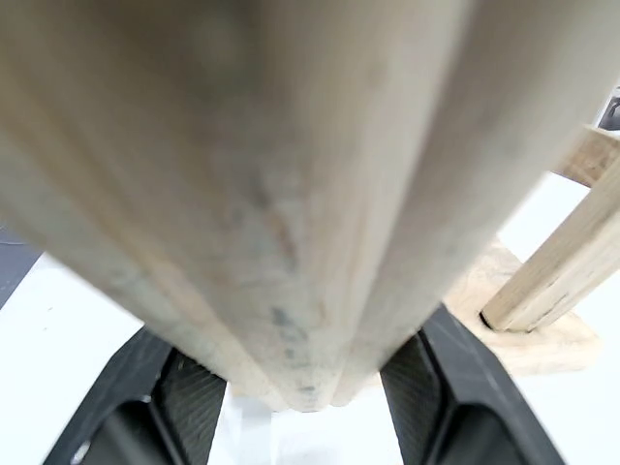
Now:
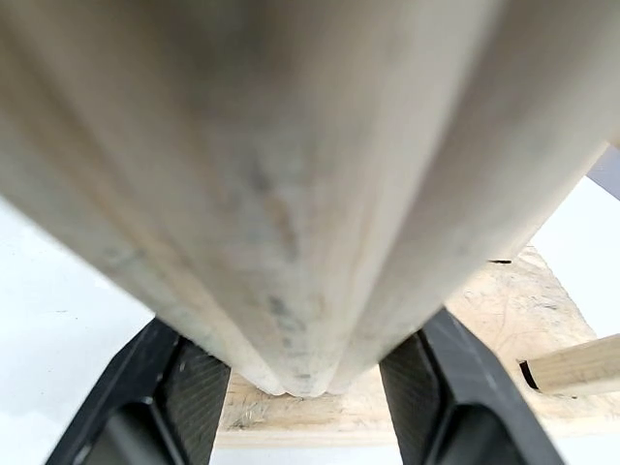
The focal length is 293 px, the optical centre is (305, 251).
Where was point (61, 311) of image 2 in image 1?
hidden
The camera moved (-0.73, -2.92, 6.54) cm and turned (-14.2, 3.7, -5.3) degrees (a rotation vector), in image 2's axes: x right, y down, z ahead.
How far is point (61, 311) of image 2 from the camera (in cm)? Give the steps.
Match in image 1: hidden, so can't triangulate
Depth by eye: about 16.1 cm
